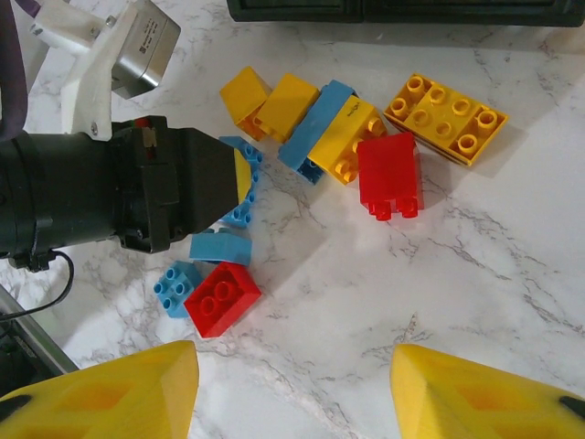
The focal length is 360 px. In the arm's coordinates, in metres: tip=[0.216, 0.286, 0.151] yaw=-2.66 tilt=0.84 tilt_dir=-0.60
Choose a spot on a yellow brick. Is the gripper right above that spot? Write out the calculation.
Yellow brick: pixel (285, 109)
Where the gripper would land: (403, 343)
Error right in the picture ≈ -0.060 m
Error up in the picture ≈ 0.153 m
Picture right, in the arm's axes = (cos(yaw), sin(yaw)) = (cos(-2.66), sin(-2.66)) = (-0.886, -0.463)
Picture up, in the arm's axes = (-sin(yaw), cos(yaw)) = (0.463, -0.886)
Move = error right * picture right + error up * picture up = -0.060 * (-0.886, -0.463) + 0.153 * (0.463, -0.886) = (0.124, -0.108) m
Target = tip + move = (0.216, 0.286) + (0.124, -0.108) = (0.340, 0.178) m
Distance to move = sqrt(0.124^2 + (-0.108)^2) = 0.164 m
Lined up (within 0.02 m)? 0.164 >= 0.02, so no
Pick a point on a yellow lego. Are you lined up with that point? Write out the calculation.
Yellow lego: pixel (455, 123)
Where the gripper would land: (403, 343)
Error right in the picture ≈ 0.044 m
Error up in the picture ≈ 0.120 m
Picture right, in the arm's axes = (cos(yaw), sin(yaw)) = (cos(-2.66), sin(-2.66)) = (-0.886, -0.463)
Picture up, in the arm's axes = (-sin(yaw), cos(yaw)) = (0.463, -0.886)
Move = error right * picture right + error up * picture up = 0.044 * (-0.886, -0.463) + 0.120 * (0.463, -0.886) = (0.017, -0.127) m
Target = tip + move = (0.216, 0.286) + (0.017, -0.127) = (0.233, 0.159) m
Distance to move = sqrt(0.017^2 + (-0.127)^2) = 0.128 m
Lined up (within 0.02 m)? 0.128 >= 0.02, so no
